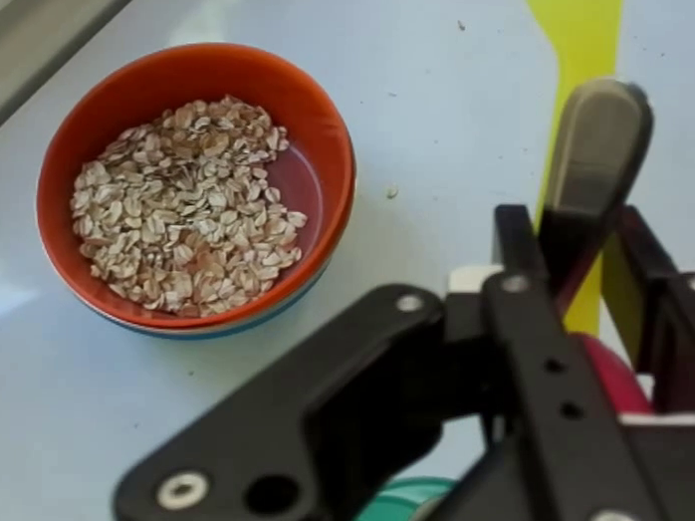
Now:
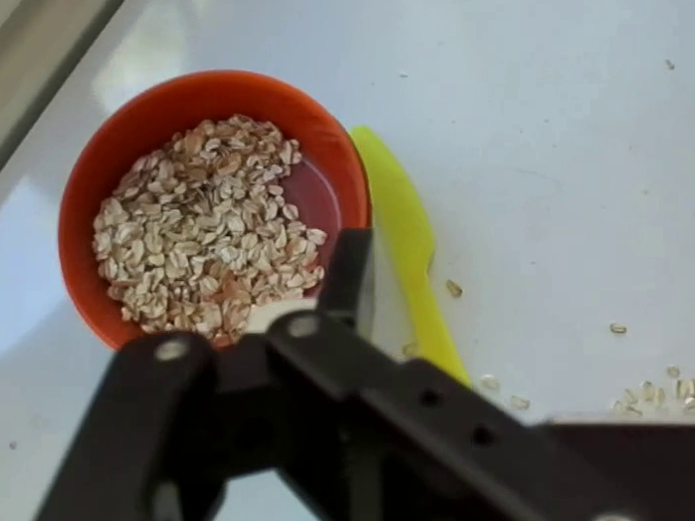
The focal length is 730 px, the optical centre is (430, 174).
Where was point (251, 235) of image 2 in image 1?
[231, 212]
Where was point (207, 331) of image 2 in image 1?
[178, 300]
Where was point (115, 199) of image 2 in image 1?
[99, 162]
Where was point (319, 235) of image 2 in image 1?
[299, 218]
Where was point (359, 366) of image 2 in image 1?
on the gripper
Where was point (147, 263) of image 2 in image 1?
[124, 225]
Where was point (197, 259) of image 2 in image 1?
[175, 227]
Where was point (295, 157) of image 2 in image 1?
[282, 144]
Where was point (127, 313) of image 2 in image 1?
[96, 270]
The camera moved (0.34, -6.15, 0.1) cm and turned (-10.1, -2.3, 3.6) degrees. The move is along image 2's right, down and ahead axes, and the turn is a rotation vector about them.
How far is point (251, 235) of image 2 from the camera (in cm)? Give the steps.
Same point in image 1: (231, 212)
Lens distortion: small
Without the rotation = (231, 212) rotated by (10.1, 2.3, -3.6) degrees = (260, 95)
Shift in y = 95 − 235 = -140 px
Pixels from centre = 95 − 174 = -79 px
Depth = (focal length × move down − pixels from centre × move ahead) ÷ shift = (730 × (-6.15) − (-79) × 0.1) ÷ (-140) = (-4489.5 − (-7.9)) ÷ (-140) = -4481.6 ÷ (-140) = 32.0 cm
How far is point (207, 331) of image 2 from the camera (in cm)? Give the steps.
Same point in image 1: (178, 300)
Lens distortion: small
Without the rotation = (178, 300) rotated by (10.1, 2.3, -3.6) degrees = (218, 184)
Shift in y = 184 − 331 = -147 px
Pixels from centre = 184 − 174 = 10 px
Depth = (focal length × move down − pixels from centre × move ahead) ÷ shift = (730 × (-6.15) − 10 × 0.1) ÷ (-147) = (-4489.5 − 1) ÷ (-147) = -4490.5 ÷ (-147) = 30.5 cm
